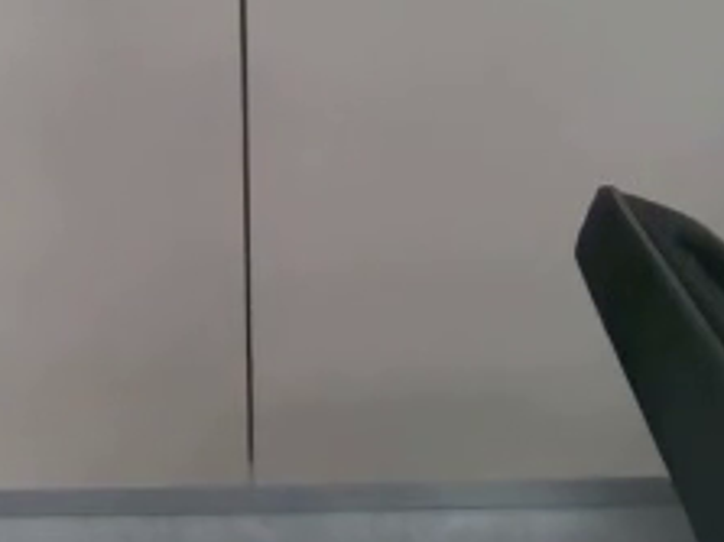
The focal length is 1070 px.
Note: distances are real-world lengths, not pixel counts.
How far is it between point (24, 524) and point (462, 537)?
0.366m

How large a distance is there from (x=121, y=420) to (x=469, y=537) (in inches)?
13.08

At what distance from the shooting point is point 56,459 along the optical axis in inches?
29.13

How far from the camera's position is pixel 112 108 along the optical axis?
533 millimetres

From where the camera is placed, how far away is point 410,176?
0.591 m

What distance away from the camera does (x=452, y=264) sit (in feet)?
2.113

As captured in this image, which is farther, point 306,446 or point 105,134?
point 306,446

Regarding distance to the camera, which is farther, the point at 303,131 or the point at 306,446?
the point at 306,446

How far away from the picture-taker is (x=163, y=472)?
76.7 centimetres

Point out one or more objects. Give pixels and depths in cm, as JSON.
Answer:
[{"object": "closed double doors", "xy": [241, 69], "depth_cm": 52.9}]

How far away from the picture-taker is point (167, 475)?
30.20 inches

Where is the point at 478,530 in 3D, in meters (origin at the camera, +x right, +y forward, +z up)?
(0.090, 0.909, -0.213)

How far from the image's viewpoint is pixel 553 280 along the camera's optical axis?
0.662 metres

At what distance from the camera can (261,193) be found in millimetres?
587

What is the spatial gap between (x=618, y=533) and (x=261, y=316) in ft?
1.363

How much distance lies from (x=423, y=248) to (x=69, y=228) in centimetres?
20.4

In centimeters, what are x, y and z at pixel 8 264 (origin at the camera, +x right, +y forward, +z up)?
(-21.0, 60.0, 0.4)
